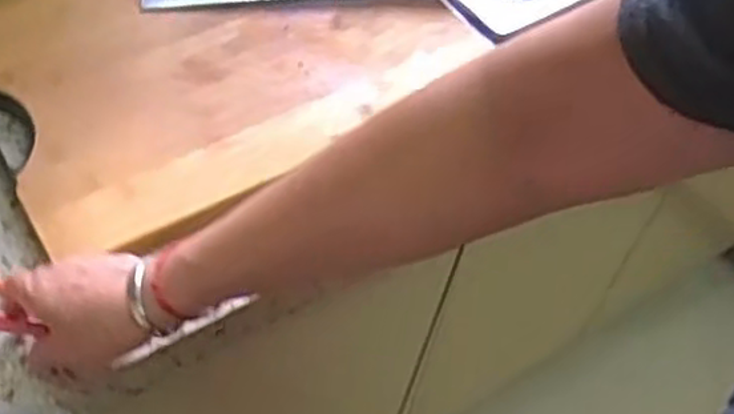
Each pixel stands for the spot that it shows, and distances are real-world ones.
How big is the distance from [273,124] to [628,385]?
0.93 meters

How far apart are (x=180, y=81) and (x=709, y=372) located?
1056mm

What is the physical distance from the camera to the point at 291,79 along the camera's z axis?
0.71m

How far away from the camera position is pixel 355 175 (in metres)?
0.41

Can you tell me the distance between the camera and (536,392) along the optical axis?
136.1 cm

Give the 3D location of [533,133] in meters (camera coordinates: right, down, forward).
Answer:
(0.066, -0.029, 0.372)

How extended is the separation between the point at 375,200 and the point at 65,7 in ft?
1.44

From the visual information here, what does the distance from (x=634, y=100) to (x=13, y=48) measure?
0.53m

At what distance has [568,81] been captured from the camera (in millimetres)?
353

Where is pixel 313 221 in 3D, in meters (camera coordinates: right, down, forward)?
(-0.026, 0.007, 0.421)

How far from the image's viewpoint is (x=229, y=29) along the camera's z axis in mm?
728

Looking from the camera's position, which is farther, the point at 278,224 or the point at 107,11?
the point at 107,11

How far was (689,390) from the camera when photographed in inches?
56.32

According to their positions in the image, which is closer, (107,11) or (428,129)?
(428,129)

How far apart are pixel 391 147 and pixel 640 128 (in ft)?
0.35

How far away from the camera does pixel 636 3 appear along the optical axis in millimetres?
327

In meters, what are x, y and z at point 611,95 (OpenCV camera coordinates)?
(0.089, -0.041, 0.345)

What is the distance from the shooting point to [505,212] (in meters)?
0.40

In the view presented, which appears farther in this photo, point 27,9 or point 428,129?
point 27,9

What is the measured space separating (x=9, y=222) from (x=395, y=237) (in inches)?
13.51

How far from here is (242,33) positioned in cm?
73.0
